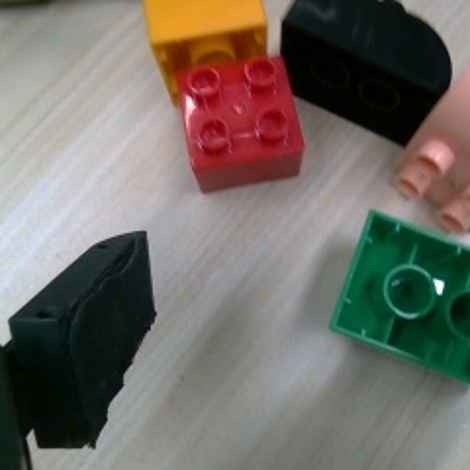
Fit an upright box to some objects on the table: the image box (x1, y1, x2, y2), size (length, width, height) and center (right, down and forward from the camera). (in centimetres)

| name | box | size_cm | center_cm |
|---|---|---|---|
| red toy brick | [178, 57, 306, 192] | [3.1, 3.1, 2.4] | [0.2, -3.1, 12.7] |

